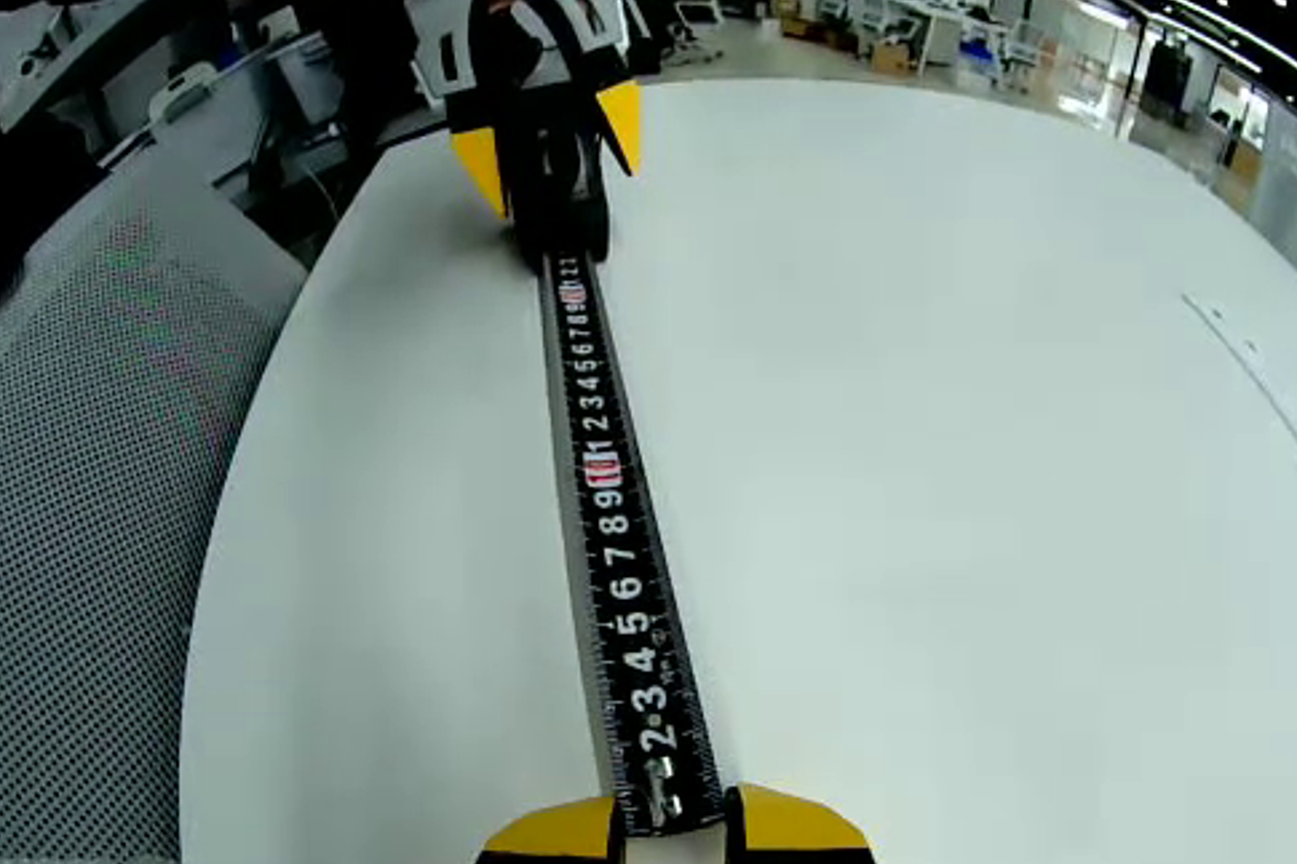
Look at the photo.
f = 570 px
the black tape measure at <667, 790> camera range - 115 mm
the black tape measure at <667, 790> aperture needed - 24 mm
